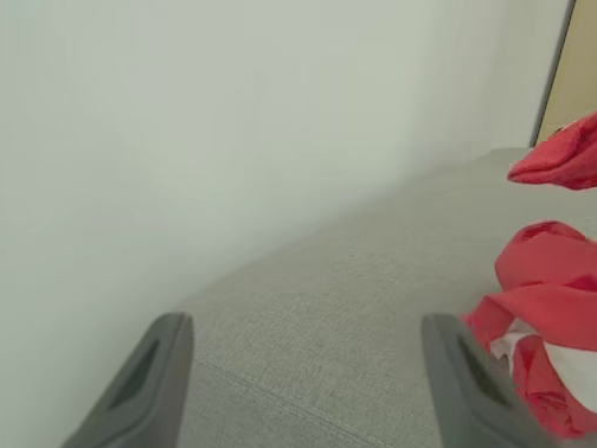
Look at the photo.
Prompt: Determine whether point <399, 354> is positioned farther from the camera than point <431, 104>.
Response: No

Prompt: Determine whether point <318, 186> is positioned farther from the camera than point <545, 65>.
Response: No

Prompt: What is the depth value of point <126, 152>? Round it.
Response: 0.53 m

